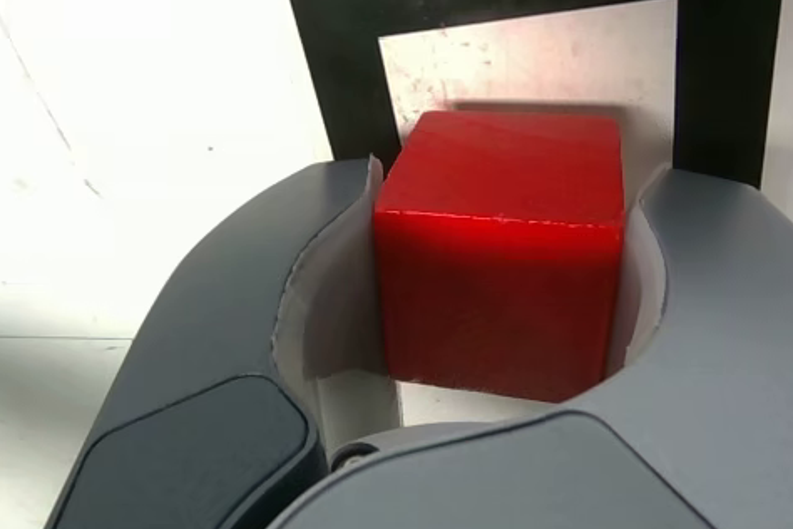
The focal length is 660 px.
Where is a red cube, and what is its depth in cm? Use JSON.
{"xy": [502, 241], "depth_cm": 10.6}
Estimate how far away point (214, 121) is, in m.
0.17
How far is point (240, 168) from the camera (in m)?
0.17
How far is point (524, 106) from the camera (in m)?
0.15
